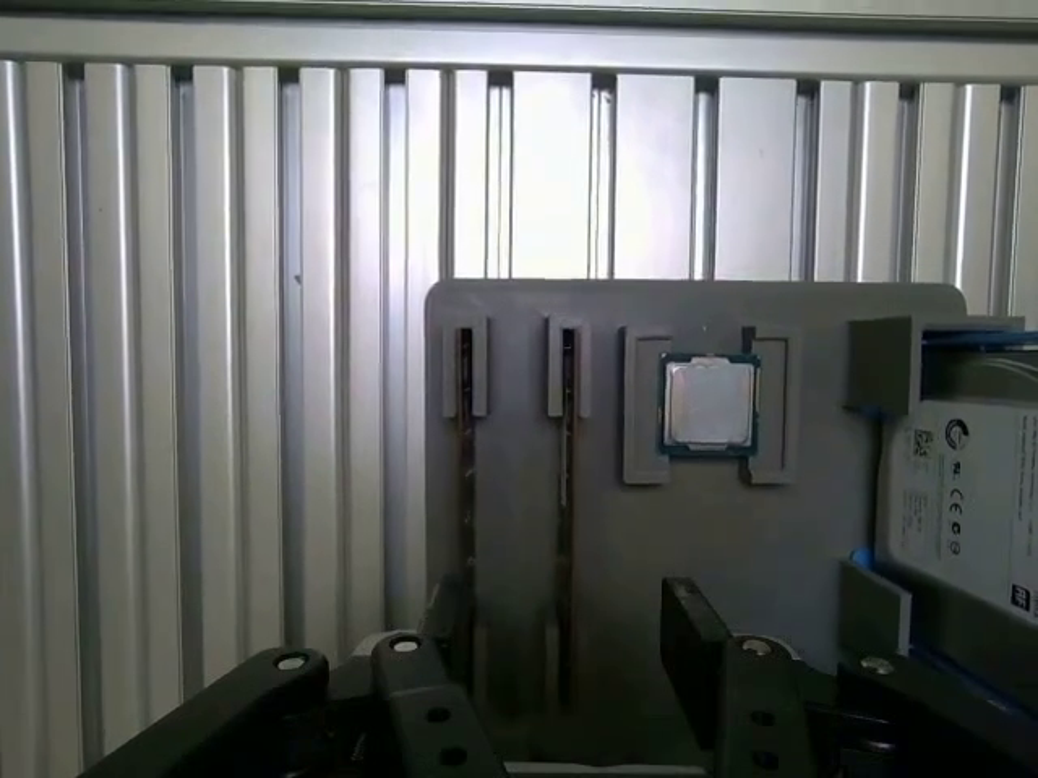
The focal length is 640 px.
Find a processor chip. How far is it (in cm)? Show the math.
Position in the image: (707, 404)
Endpoints: (707, 455), (709, 356)
Size in the image = √((709 - 707)² + (455 - 356)²) = 99 px
Actual size ≈ 3.6 cm
Depth = focal length × actual size / size in the image = 640 × 3.6 / 99 = 23.3 cm
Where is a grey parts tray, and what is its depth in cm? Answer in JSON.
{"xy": [763, 530], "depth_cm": 24.4}
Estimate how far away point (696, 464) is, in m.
0.242
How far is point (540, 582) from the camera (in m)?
0.244
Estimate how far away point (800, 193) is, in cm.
24.5
